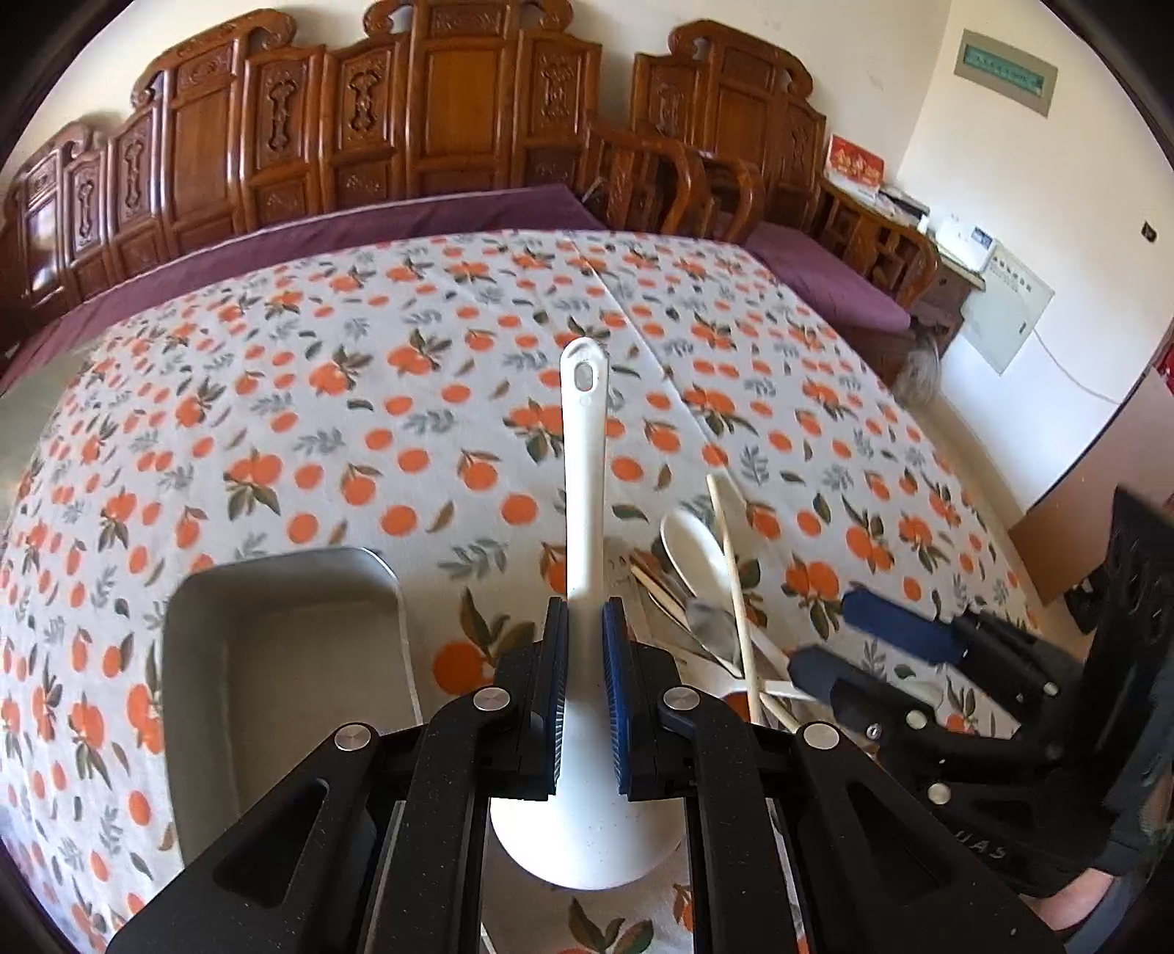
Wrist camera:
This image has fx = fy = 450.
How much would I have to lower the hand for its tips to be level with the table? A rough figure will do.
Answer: The tips are 91 mm up.
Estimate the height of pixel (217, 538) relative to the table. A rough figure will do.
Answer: It's 0 mm up.
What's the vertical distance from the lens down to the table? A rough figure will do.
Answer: The camera is at 215 mm.
